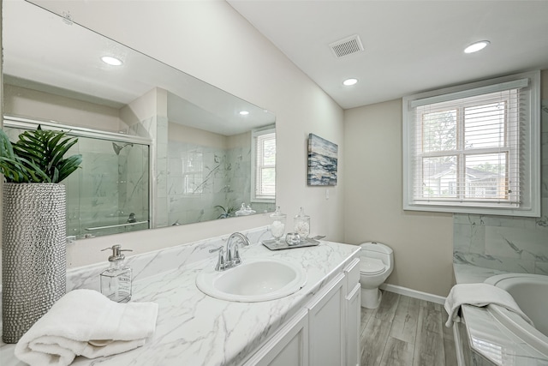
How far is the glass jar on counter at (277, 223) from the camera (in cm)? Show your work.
Edge pixels: (278, 206), (276, 240)
True size ~ 23.6 cm
Size in the image = sqrt((278 - 276)**2 + (240 - 206)**2) = 34 px
Focal length ~ 220 px
Distance from the camera = focal length * true size / size in the image = 220 * 23.6 / 34 = 152.7 cm
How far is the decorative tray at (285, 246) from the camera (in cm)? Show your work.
Edge pixels: (262, 244), (320, 242)
True size ~ 38.6 cm
Size in the image = sqrt((320 - 262)**2 + (244 - 242)**2) = 58 px
Distance from the camera = focal length * true size / size in the image = 220 * 38.6 / 58 = 146.4 cm
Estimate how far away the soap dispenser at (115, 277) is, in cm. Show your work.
Edge pixels: (117, 244), (117, 302)
True size ~ 19.6 cm
Size in the image = 302 - 244 = 58 px
Distance from the camera = focal length * true size / size in the image = 220 * 19.6 / 58 = 74.3 cm
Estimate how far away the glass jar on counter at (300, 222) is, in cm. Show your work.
Edge pixels: (302, 206), (301, 238)
True size ~ 23.5 cm
Size in the image = sqrt((302 - 301)**2 + (238 - 206)**2) = 32 px
Distance from the camera = focal length * true size / size in the image = 220 * 23.5 / 32 = 161.6 cm
